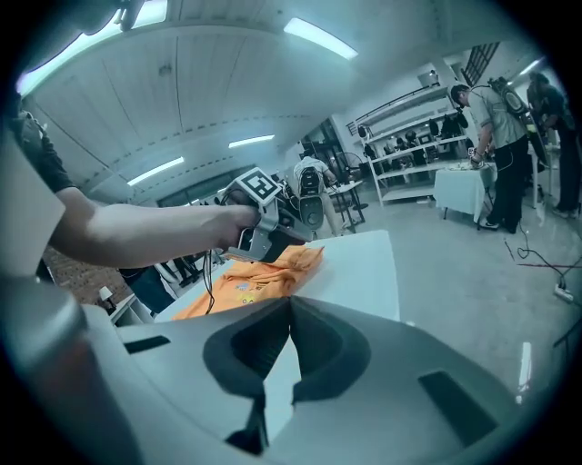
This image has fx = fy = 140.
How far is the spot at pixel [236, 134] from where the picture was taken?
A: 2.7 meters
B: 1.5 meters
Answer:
A: 2.7 meters
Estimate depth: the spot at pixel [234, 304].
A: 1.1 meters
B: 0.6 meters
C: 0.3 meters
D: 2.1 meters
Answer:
C: 0.3 meters
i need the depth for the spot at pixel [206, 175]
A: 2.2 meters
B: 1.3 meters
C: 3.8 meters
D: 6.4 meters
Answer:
C: 3.8 meters
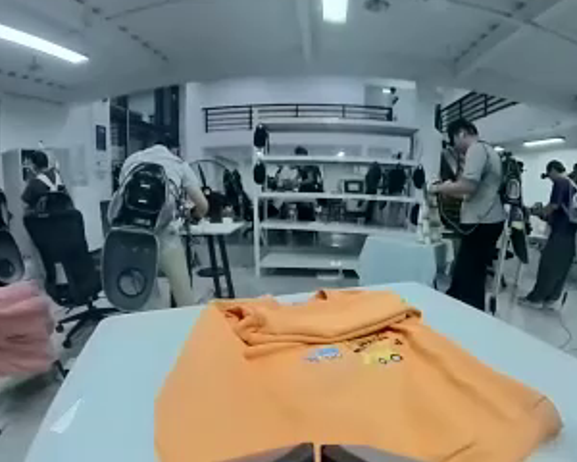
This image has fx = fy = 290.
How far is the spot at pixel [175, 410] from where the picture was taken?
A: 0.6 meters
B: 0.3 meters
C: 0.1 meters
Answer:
B: 0.3 meters
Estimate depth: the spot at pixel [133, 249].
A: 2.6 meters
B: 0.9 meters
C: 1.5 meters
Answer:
C: 1.5 meters
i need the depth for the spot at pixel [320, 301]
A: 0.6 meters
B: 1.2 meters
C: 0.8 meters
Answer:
A: 0.6 meters
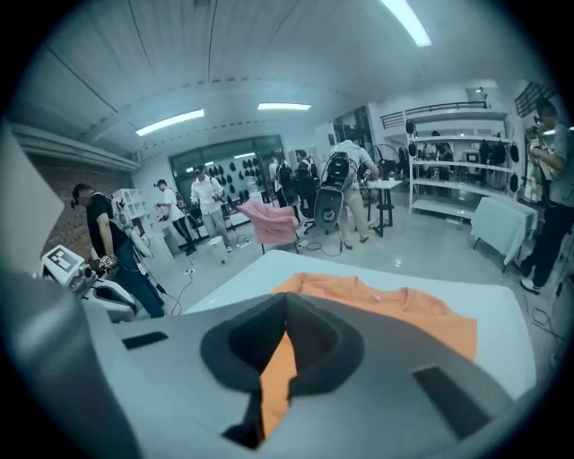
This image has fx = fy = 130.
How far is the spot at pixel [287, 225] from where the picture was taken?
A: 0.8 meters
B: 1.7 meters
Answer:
B: 1.7 meters
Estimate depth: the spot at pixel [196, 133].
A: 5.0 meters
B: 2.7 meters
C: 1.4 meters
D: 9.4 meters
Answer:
B: 2.7 meters
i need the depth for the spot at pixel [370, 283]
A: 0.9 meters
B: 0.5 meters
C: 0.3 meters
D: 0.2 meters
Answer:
C: 0.3 meters
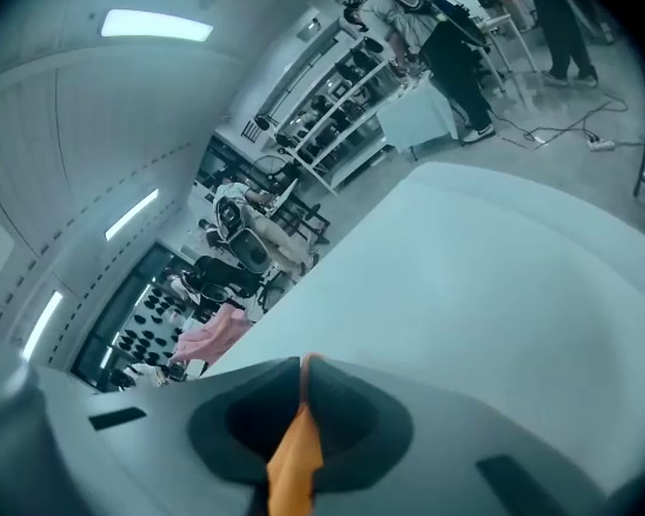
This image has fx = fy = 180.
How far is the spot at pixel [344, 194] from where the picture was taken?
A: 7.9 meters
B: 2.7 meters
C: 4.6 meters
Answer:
B: 2.7 meters
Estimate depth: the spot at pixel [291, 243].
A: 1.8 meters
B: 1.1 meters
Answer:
A: 1.8 meters
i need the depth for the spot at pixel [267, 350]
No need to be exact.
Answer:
0.2 meters
